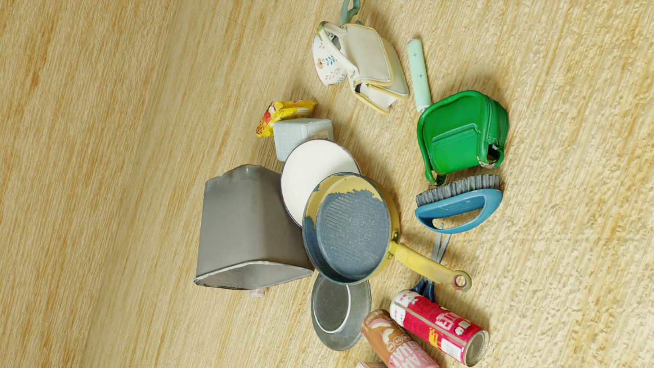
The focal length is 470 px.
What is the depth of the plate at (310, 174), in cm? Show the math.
Opposite edges: (286, 208), (349, 151)
Physical span across the line of sight ≈ 16.7 cm
Apparent span = √((349 − 286)² + (208 − 151)²) = 85 px
Distance = focal length × physical span / apparent span = 470 × 16.7 / 85 = 92.3 cm
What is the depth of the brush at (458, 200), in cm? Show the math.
Opposite edges: (418, 219), (502, 192)
Physical span across the line of sight ≈ 12.7 cm
Apparent span = √((502 − 418)² + (219 − 192)²) = 88 px
Distance = focal length × physical span / apparent span = 470 × 12.7 / 88 = 67.8 cm
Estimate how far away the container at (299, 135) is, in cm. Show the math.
Opposite edges: (273, 139), (333, 139)
Physical span across the line of sight ≈ 12.9 cm
Apparent span = 333 − 273 = 60 px
Distance = focal length × physical span / apparent span = 470 × 12.9 / 60 = 101.0 cm
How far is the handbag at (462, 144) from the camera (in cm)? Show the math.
Opposite edges: (443, 98), (443, 183)
Physical span across the line of sight ≈ 12.3 cm
Apparent span = 183 − 98 = 85 px
Distance = focal length × physical span / apparent span = 470 × 12.3 / 85 = 68.0 cm
